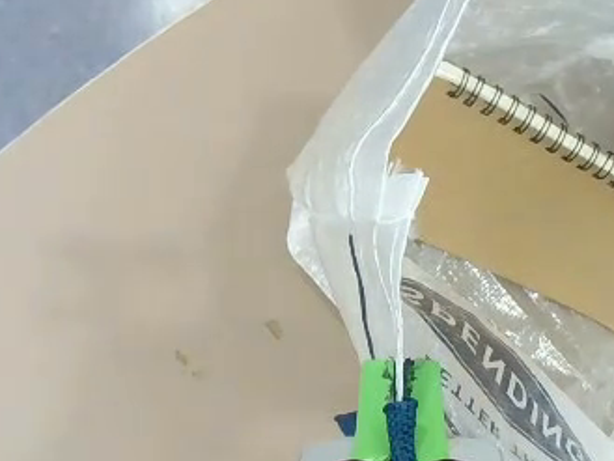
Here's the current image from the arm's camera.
What's the depth of the spot at (103, 357) in this frame?
[A] 73.6 cm [B] 40.1 cm
Answer: B
Where along the depth axis is the spot at (124, 452), counting from the camera?
[A] 18.1 cm [B] 12.2 cm [C] 39.9 cm [D] 26.9 cm
Answer: C
At what distance from the camera does the spot at (200, 183) appear?
[A] 40.5 cm [B] 67.2 cm [C] 24.4 cm
Answer: A
Judge whether the spot at (243, 379) lies more than 70 cm away from the camera.
[A] No [B] Yes
Answer: A
How far does the camera sit from the spot at (334, 88)?
[A] 40.8 cm [B] 20.4 cm [C] 81.6 cm [D] 163.0 cm
Answer: A
